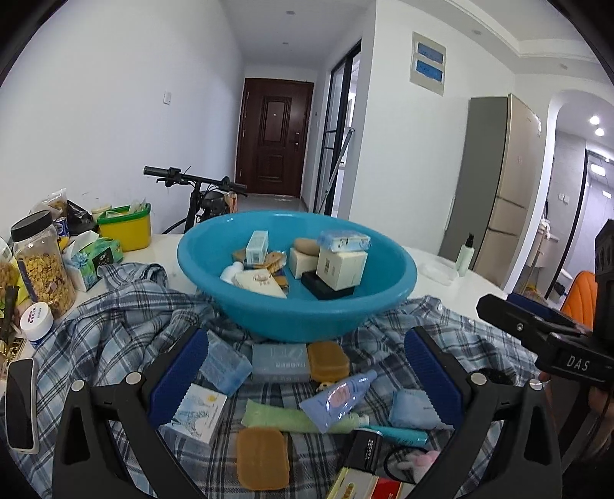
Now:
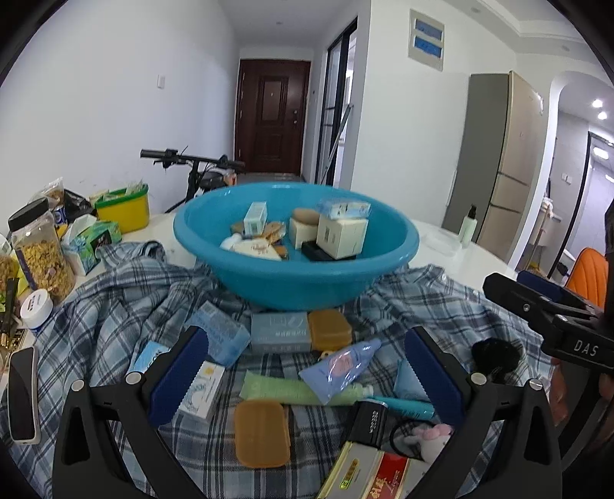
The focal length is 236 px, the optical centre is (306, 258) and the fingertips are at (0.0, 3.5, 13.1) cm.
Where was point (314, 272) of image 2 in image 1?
[316, 310]
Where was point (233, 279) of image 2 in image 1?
[234, 311]
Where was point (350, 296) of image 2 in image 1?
[348, 329]
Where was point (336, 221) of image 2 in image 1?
[336, 254]
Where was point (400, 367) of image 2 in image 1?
[395, 397]
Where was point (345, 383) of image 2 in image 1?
[342, 413]
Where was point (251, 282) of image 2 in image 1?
[253, 315]
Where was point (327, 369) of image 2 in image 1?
[325, 399]
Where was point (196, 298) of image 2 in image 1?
[198, 326]
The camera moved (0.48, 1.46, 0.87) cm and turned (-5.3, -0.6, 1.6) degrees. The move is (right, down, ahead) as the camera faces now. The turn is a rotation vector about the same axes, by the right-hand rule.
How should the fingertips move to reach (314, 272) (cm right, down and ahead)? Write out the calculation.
In image 1: (316, 310)
Lens distortion: too large to triangulate
Depth by eye ~ 19.3 cm
Right of the camera = (x - centre x) * depth / focal length = (314 - 306) * 19.3 / 236 = 0.7 cm
Down from the camera = (y - centre y) * depth / focal length = (272 - 258) * 19.3 / 236 = 1.1 cm
From the fingertips = (right, down, depth) - fingertips = (0.7, 1.1, 19.3) - (0.0, 3.5, 13.1) = (0.7, -2.4, 6.2) cm
If I closed now, would that point be between the fingertips? no
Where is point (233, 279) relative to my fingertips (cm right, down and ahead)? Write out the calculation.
In image 1: (234, 311)
Lens distortion: too large to triangulate
Depth by eye ~ 25.0 cm
Right of the camera ~ -8.1 cm
Down from the camera ~ 2.3 cm
From the fingertips = (right, down, depth) - fingertips = (-8.1, 2.3, 25.0) - (0.0, 3.5, 13.1) = (-8.1, -1.2, 11.9) cm
If I closed now, would that point be between the fingertips? no
